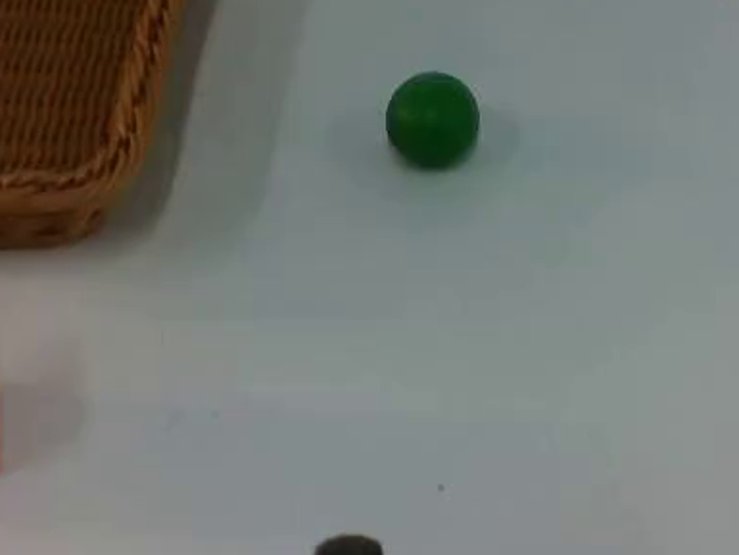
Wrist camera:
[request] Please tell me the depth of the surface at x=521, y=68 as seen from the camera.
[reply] 0.607 m
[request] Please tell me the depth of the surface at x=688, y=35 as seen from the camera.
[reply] 0.616 m
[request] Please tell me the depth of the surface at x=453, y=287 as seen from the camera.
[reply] 0.514 m
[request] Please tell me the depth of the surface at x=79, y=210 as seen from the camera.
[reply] 0.497 m
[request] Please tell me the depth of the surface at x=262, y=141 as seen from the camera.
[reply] 0.584 m
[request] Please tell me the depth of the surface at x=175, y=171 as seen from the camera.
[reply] 0.573 m
